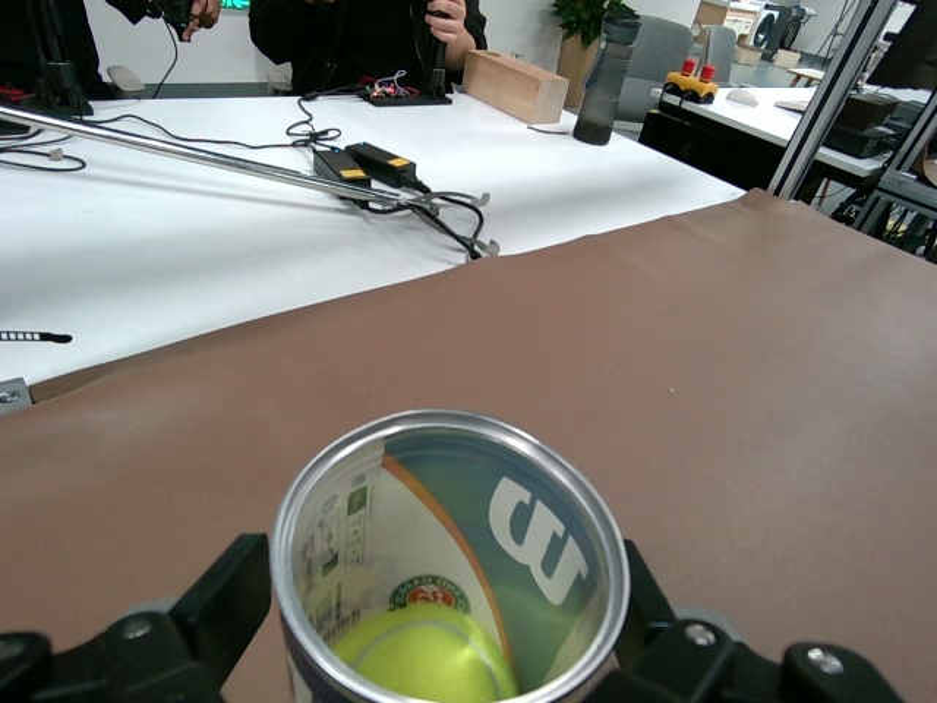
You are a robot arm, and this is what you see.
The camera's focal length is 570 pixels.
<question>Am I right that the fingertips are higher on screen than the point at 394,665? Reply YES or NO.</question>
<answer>YES.</answer>
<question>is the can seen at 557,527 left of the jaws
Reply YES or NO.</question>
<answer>NO</answer>
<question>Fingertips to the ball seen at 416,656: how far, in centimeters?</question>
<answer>3 centimeters.</answer>
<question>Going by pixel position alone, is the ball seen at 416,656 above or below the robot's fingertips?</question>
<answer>Below.</answer>
